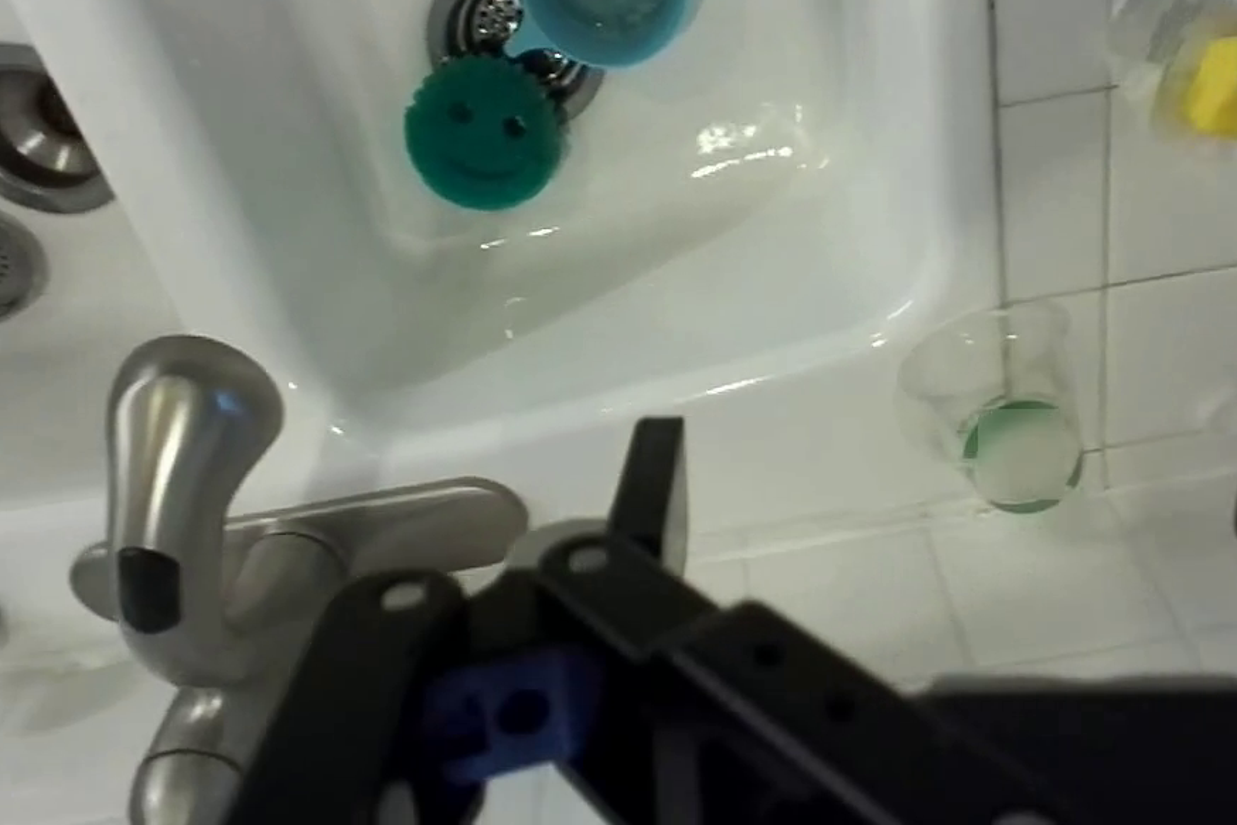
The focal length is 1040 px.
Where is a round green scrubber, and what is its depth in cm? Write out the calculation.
Pixel: (484, 129)
Opposite edges: (426, 78), (538, 190)
Span in pixels = sqrt((538 - 426)^2 + (190 - 78)^2) = 158 px
Physical span: about 9.7 cm
Distance from the camera = focal length * physical span / span in pixels = 1040 * 9.7 / 158 = 63.8 cm
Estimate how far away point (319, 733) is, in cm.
8.9
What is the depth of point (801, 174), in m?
0.72
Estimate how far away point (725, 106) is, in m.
0.70
